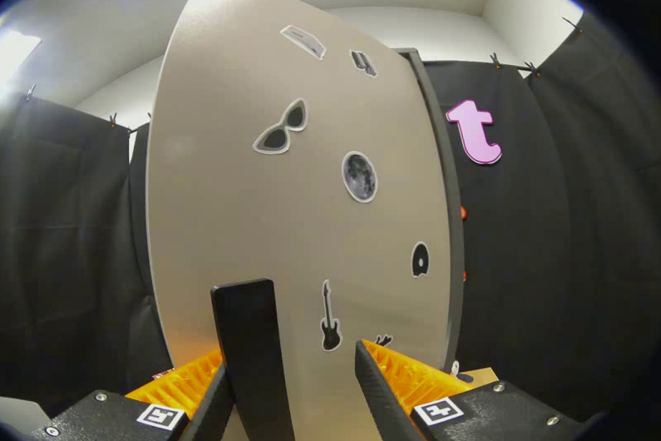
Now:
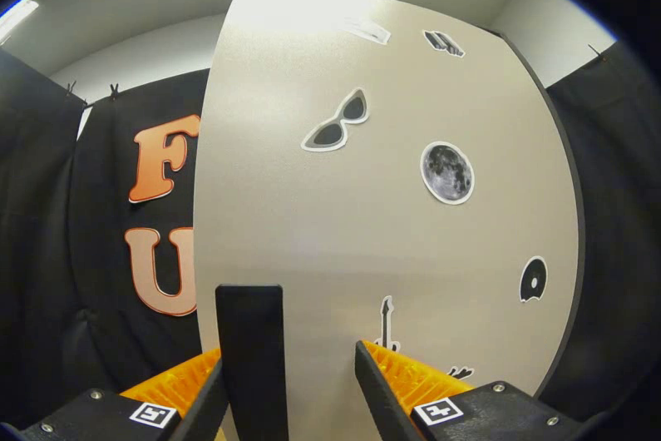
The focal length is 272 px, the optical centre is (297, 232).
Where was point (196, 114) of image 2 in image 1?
hidden
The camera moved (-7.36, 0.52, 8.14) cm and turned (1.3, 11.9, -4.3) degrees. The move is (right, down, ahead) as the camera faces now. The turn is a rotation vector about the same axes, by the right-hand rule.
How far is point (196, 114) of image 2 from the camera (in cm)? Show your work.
Match in image 1: hidden, so can't triangulate
Depth ≈ 89.8 cm
